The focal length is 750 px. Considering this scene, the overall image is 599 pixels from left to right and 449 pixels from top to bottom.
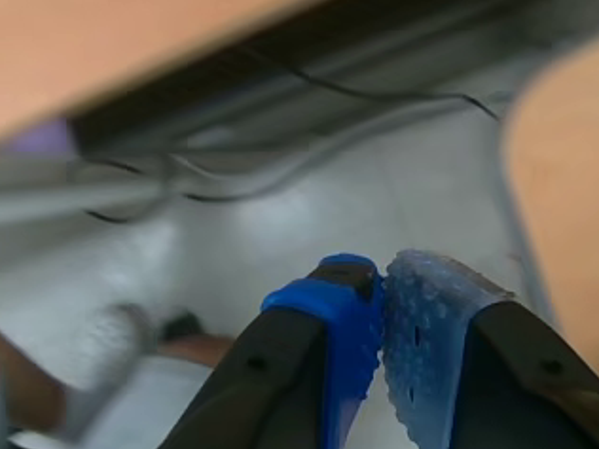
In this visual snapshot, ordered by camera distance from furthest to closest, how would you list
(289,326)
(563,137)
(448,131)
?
1. (448,131)
2. (563,137)
3. (289,326)

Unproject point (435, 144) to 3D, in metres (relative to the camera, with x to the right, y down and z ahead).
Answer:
(0.211, -0.123, 1.161)

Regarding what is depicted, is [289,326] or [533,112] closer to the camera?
[289,326]

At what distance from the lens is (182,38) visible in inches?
17.75

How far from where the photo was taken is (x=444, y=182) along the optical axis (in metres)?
1.163

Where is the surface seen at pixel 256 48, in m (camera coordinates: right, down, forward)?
(-0.032, -0.135, 0.578)

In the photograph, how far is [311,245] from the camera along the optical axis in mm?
1236

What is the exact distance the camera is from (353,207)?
1.209 meters

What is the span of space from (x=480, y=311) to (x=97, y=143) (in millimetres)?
599

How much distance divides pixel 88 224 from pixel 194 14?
96.7 centimetres

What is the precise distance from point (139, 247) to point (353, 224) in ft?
1.281

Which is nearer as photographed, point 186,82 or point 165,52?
point 165,52

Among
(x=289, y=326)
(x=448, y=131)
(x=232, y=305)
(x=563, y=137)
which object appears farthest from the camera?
(x=232, y=305)

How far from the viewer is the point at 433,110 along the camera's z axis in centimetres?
115.5

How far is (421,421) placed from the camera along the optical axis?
0.387ft

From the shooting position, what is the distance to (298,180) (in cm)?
123.1

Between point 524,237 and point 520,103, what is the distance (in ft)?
0.229

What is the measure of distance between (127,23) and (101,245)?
0.939m

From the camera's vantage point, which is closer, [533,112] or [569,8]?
[533,112]

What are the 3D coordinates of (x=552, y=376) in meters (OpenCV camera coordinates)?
(0.030, 0.018, 0.087)

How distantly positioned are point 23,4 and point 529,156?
0.323 m

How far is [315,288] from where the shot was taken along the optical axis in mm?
111

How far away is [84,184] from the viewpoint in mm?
947
